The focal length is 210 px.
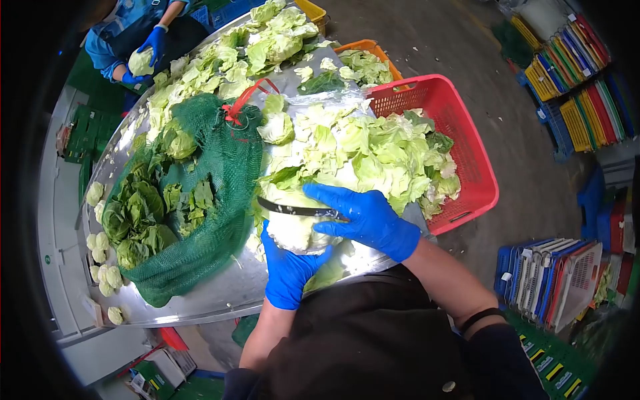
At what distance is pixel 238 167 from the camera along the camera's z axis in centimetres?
44.4

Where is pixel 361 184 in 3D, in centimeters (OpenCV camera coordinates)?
(5.4, -3.9, 45.8)

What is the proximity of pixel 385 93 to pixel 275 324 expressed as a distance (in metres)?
0.859

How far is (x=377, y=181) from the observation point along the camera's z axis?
462 millimetres

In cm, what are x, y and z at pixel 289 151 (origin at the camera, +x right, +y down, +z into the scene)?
(-12.7, -13.4, 52.5)

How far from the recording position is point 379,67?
1079 millimetres

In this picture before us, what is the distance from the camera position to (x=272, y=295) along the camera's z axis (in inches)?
12.13

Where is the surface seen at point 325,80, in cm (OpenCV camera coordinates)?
(-3.3, -34.6, 51.3)

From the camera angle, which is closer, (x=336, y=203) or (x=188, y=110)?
(x=336, y=203)

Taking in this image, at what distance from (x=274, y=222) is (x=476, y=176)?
89.8 centimetres

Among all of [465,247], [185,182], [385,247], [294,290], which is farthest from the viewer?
[465,247]

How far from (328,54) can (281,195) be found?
19.68 inches

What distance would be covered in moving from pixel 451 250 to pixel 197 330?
7.618ft

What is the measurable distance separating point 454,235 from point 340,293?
1375 mm

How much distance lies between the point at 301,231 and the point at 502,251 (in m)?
1.849

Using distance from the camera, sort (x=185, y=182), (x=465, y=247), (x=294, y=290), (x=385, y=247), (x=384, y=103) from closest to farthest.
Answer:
1. (x=385, y=247)
2. (x=294, y=290)
3. (x=185, y=182)
4. (x=384, y=103)
5. (x=465, y=247)

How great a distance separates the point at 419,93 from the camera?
830 mm

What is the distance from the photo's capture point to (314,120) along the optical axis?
0.501m

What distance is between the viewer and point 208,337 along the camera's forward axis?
132.1 centimetres

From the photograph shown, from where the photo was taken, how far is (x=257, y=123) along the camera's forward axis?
497 millimetres

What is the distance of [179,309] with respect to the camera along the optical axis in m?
0.528

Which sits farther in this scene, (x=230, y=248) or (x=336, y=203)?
(x=230, y=248)

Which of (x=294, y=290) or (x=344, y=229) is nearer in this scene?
(x=344, y=229)
